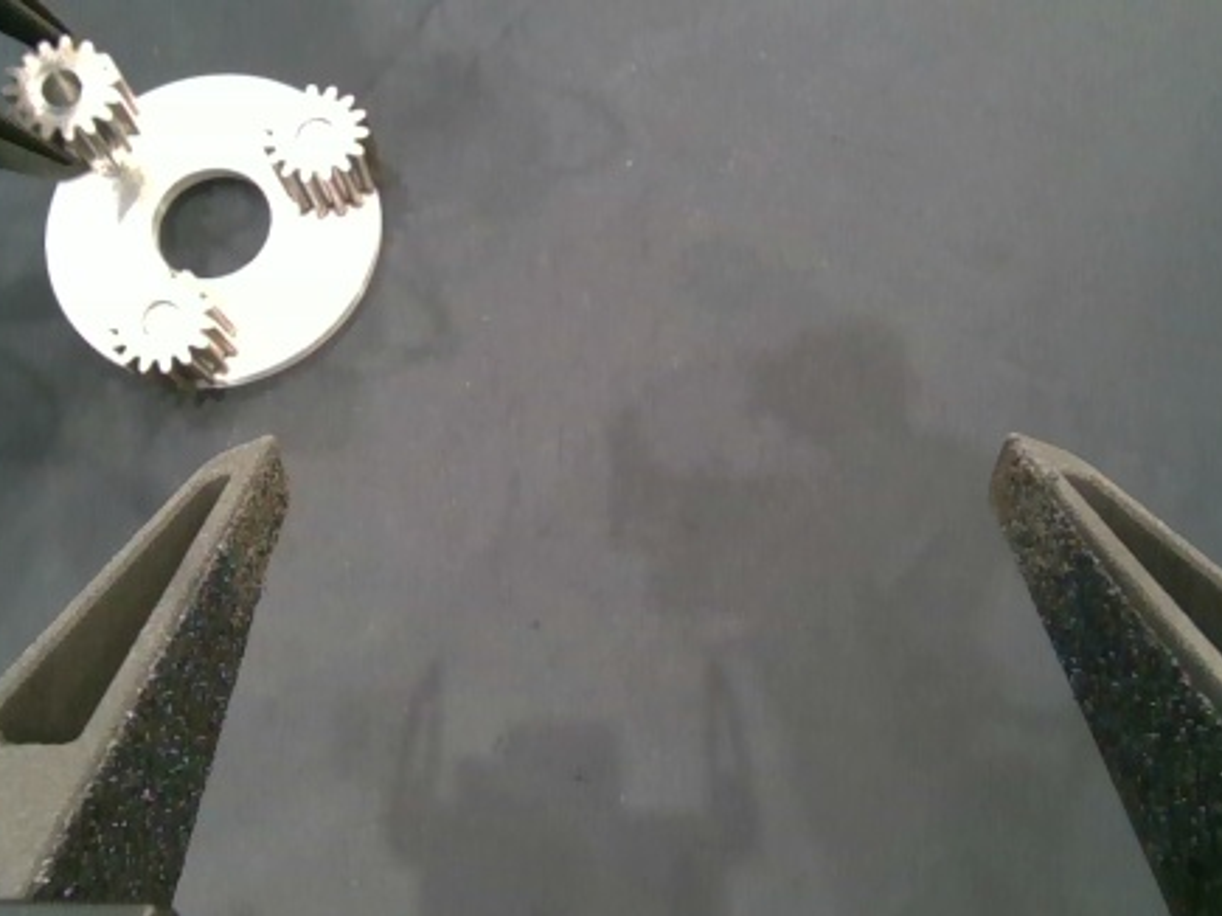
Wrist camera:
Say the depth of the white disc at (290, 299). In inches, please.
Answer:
around 14.3 in
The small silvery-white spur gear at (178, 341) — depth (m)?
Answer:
around 0.349 m
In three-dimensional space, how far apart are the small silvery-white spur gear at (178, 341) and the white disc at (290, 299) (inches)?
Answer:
around 1.8 in
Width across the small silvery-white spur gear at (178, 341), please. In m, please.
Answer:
around 0.042 m
